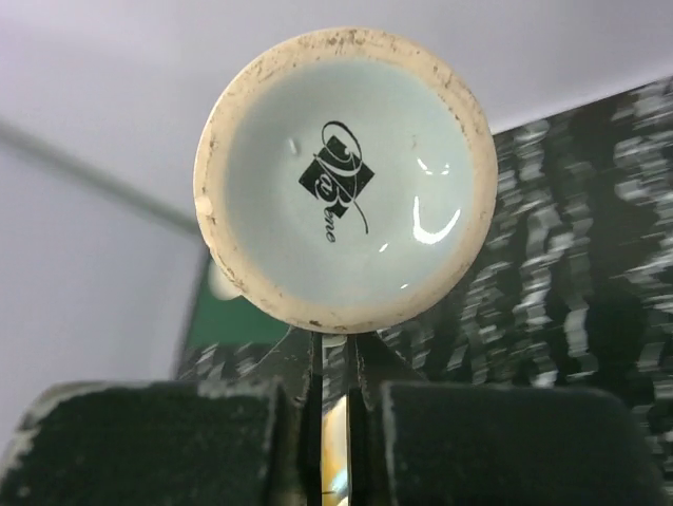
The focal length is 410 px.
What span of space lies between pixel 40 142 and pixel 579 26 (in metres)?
0.860

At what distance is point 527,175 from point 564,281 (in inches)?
5.92

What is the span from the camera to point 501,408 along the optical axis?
0.033m

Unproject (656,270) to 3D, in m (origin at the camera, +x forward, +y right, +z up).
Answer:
(0.397, 0.314, -0.018)

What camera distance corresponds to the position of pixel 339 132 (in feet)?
0.401

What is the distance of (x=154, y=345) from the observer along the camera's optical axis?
0.874 meters

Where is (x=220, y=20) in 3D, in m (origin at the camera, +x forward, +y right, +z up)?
(0.485, -0.136, 0.273)

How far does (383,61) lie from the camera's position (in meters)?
0.113

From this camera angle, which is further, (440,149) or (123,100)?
(123,100)

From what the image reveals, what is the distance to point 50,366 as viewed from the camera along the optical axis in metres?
0.722

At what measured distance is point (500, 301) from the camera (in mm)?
483

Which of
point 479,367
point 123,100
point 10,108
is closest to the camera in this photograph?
point 479,367

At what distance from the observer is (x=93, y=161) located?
2.603 feet

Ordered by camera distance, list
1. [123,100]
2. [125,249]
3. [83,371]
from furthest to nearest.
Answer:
[125,249] → [83,371] → [123,100]

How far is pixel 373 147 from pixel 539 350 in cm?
39.8

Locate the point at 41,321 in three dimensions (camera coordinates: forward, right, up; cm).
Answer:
(72.4, -52.0, -12.1)

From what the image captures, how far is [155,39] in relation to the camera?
20.51 inches

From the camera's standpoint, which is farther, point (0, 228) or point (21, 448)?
point (0, 228)

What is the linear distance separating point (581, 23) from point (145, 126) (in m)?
0.629

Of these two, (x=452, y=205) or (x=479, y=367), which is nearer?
(x=452, y=205)

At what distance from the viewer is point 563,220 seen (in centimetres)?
47.3

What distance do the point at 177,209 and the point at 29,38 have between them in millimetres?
446

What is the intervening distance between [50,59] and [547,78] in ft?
2.171
